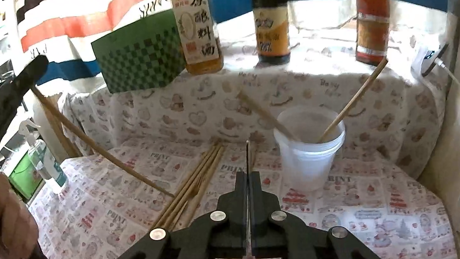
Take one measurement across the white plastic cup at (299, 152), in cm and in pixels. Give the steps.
Physical span ≈ 12.7 cm
Opposite edges: (286, 184), (320, 108)
Span in pixels = √((320 − 286)² + (184 − 108)²) = 83 px
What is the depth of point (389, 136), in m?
0.299
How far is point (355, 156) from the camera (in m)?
0.320
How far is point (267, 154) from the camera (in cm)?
35.8
